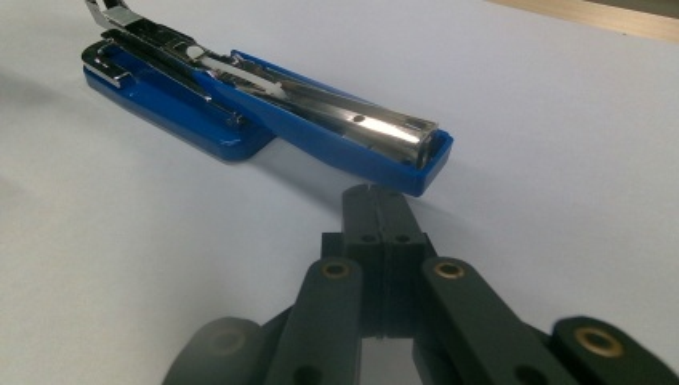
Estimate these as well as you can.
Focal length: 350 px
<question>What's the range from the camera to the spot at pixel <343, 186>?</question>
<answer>152 mm</answer>
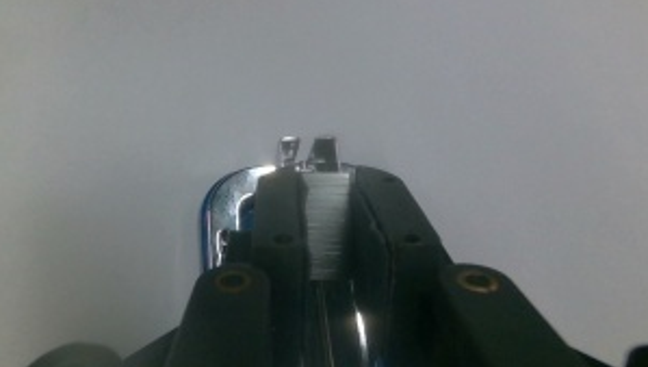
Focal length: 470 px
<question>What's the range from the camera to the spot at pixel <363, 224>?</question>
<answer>91 mm</answer>
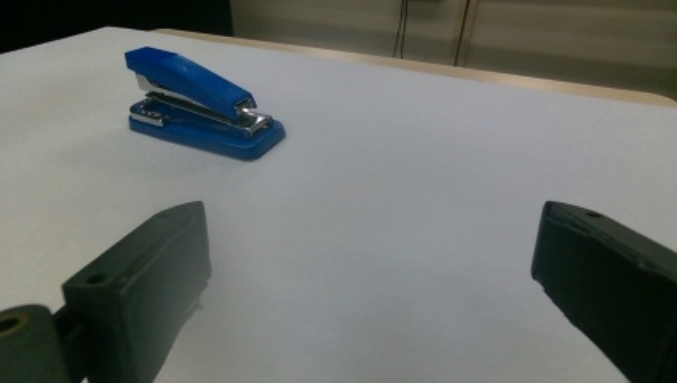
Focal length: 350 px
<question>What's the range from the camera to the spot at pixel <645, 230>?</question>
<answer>195 mm</answer>
